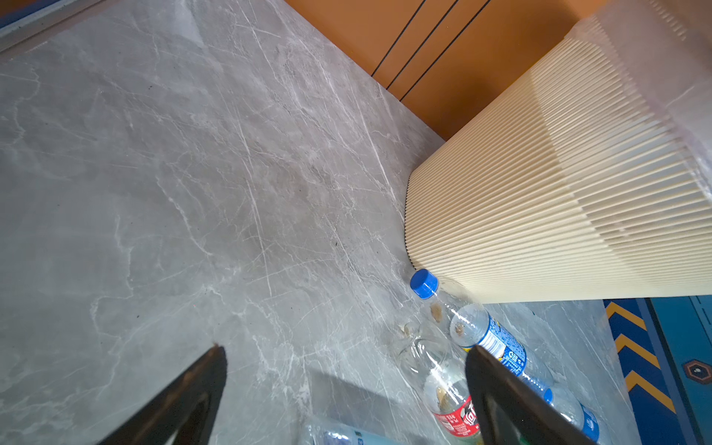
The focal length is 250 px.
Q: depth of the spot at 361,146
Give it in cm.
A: 38.8cm
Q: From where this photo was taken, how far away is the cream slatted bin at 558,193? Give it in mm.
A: 208mm
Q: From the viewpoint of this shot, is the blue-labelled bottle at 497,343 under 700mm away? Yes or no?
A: yes
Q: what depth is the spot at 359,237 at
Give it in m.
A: 0.326m
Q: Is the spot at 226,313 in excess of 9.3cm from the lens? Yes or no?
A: yes
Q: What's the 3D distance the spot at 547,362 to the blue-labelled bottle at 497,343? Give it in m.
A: 0.240m
